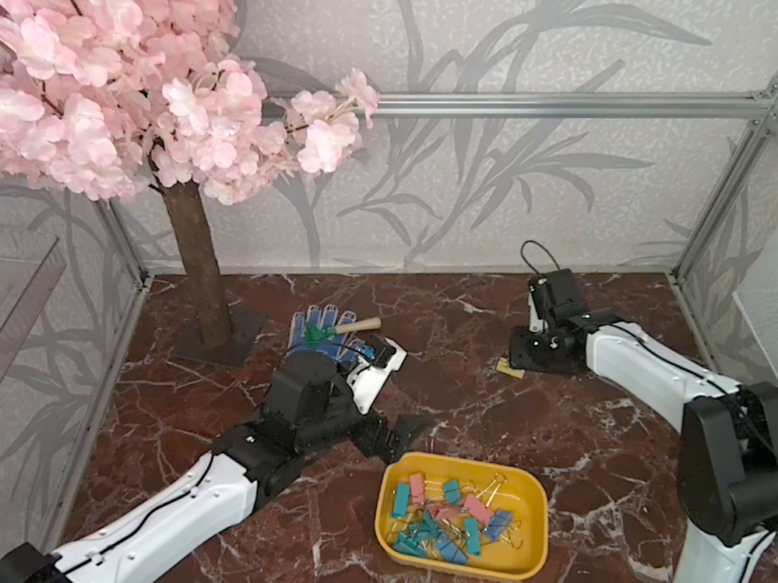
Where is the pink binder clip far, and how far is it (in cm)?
(477, 508), 87.1 cm
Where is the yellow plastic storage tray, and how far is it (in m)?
(522, 492), 0.902 m
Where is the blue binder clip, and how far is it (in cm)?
(502, 518), 87.8 cm
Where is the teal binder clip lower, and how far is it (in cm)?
(402, 499), 88.9 cm
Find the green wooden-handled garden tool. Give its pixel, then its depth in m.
(315, 336), 1.119 m
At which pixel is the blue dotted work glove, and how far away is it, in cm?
(316, 327), 113.7 cm
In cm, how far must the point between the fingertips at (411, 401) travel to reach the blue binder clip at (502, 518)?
25.5
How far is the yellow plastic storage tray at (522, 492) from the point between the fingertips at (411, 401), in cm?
26.6
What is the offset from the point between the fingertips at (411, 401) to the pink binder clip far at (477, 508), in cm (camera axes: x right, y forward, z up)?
10.4, 8.2, -17.5
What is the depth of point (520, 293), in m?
1.20
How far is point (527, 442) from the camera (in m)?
0.98
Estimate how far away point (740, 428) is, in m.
0.56
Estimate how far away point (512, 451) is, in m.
0.97
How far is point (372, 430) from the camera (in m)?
0.70
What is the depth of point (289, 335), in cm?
112.5
